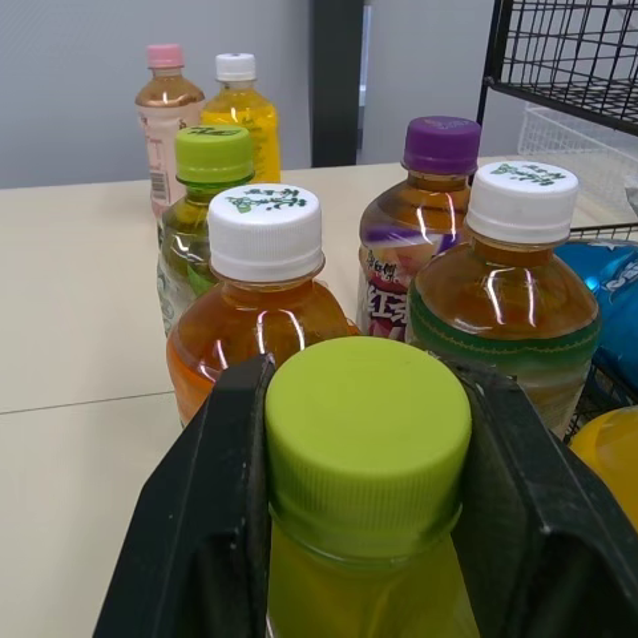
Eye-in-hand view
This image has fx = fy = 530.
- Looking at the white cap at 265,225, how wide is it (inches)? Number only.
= 1.1
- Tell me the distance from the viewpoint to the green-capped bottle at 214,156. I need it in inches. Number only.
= 7.6
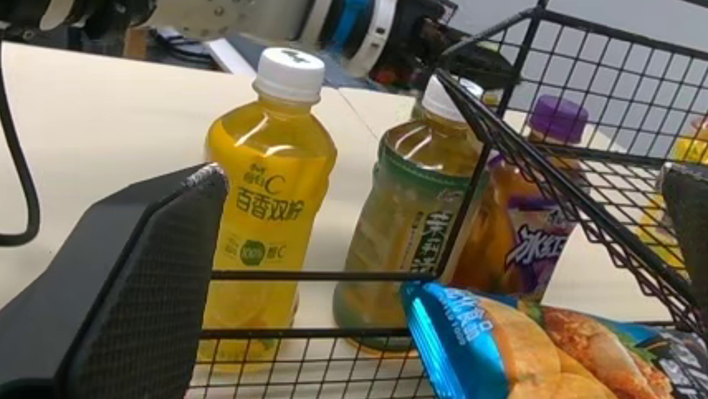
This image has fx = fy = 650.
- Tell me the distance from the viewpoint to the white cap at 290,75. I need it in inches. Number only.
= 11.3
